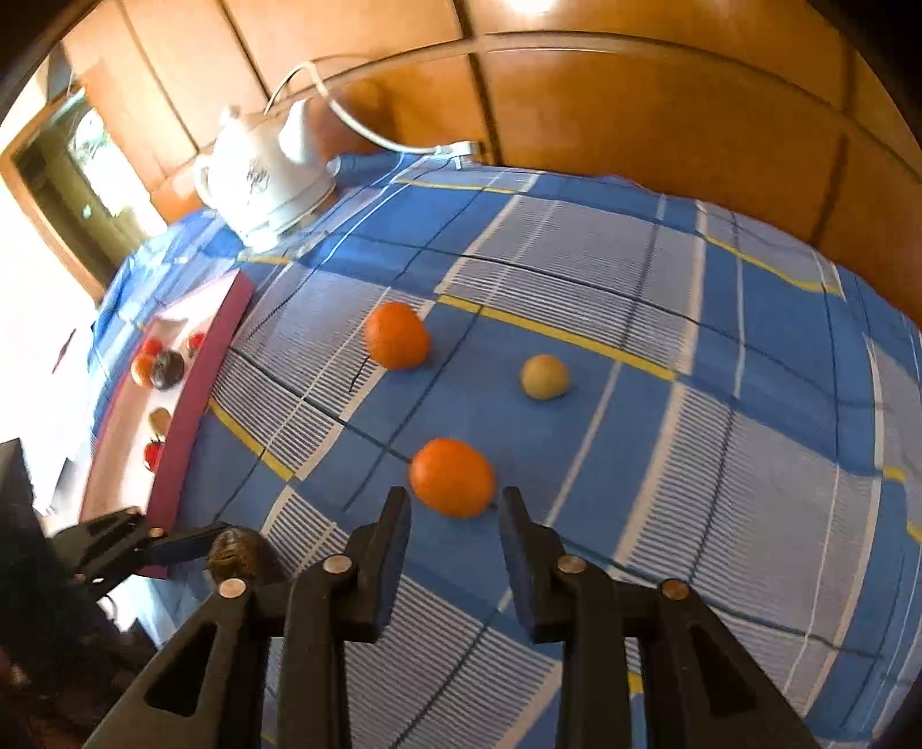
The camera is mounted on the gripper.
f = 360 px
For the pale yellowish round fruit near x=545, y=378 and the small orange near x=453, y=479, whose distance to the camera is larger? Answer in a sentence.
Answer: For the pale yellowish round fruit near x=545, y=378 versus the small orange near x=453, y=479, the deeper object is the pale yellowish round fruit.
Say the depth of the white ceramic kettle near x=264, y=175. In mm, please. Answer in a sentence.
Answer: Along the camera's viewing axis, the white ceramic kettle near x=264, y=175 is 294 mm out.
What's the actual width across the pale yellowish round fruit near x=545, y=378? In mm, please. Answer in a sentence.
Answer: The physical width of the pale yellowish round fruit near x=545, y=378 comes out to 26 mm.
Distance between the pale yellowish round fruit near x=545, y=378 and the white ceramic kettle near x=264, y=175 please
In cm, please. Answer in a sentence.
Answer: The distance of the pale yellowish round fruit near x=545, y=378 from the white ceramic kettle near x=264, y=175 is about 37.2 cm.
